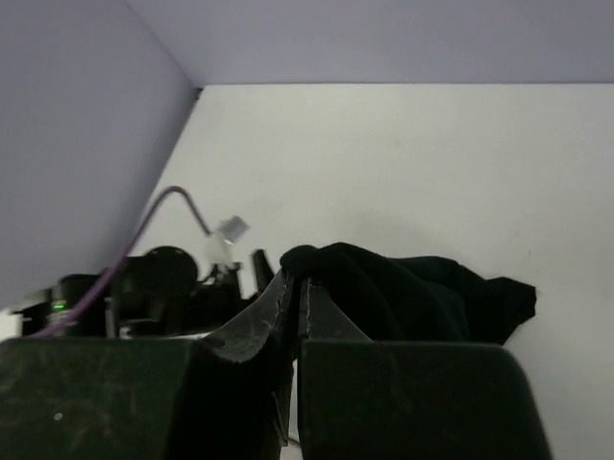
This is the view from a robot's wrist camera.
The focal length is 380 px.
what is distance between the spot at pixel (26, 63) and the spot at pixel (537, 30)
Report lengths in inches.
~35.4 in

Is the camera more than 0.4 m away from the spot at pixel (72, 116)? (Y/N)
Y

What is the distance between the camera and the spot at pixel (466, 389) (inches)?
~1.2 in

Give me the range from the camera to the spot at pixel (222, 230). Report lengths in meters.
~0.468 m

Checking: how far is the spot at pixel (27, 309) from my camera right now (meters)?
~0.355 m

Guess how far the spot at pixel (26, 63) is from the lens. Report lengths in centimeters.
~71.5 cm

